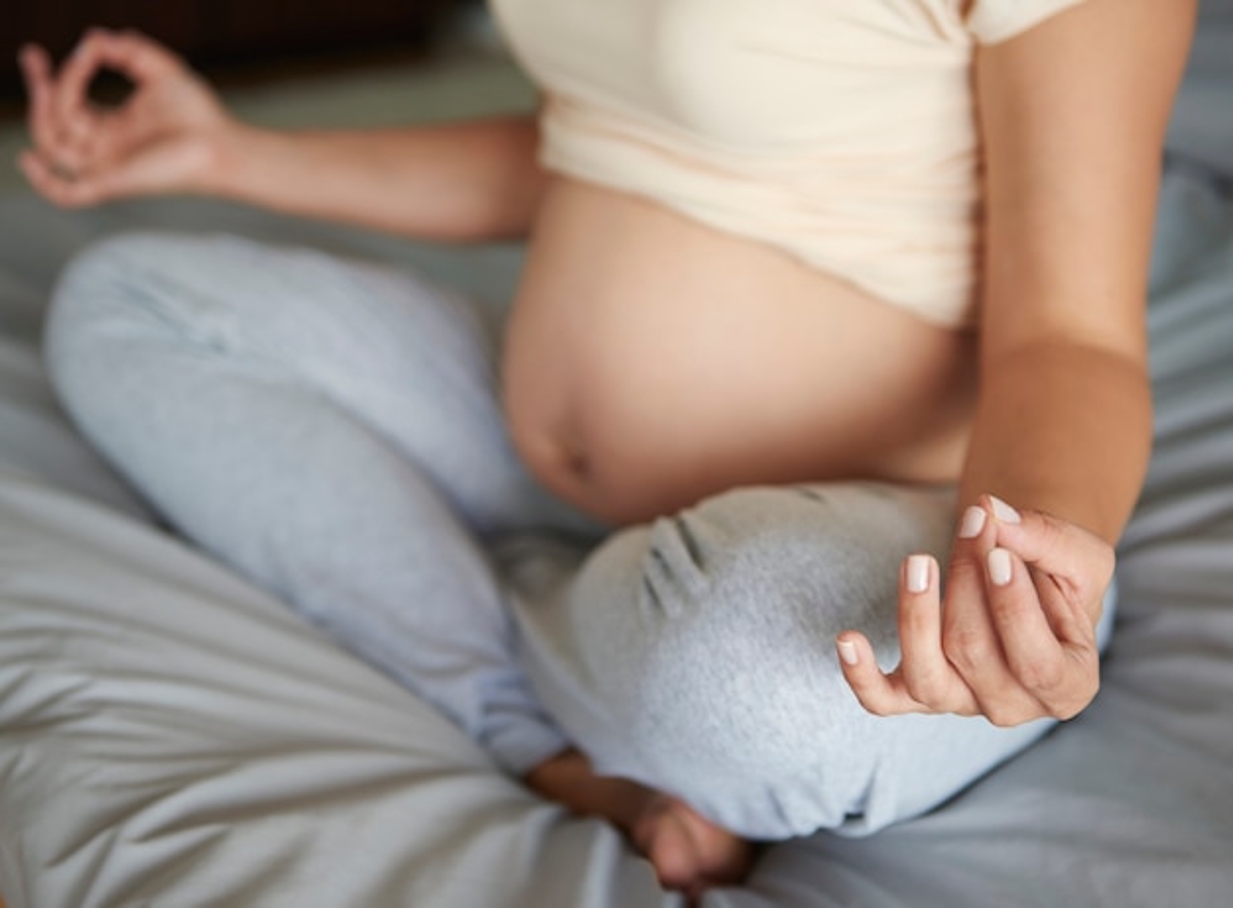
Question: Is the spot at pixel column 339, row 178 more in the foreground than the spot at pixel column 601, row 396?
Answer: No

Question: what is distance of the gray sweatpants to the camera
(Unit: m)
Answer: ~1.37 meters

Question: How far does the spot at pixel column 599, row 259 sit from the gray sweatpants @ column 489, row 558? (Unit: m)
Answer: ~0.22 meters

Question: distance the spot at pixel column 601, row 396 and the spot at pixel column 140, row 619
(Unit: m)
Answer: ~0.30 meters

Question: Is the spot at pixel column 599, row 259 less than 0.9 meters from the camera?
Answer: No

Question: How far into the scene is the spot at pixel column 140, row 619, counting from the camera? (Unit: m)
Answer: ~1.18 meters

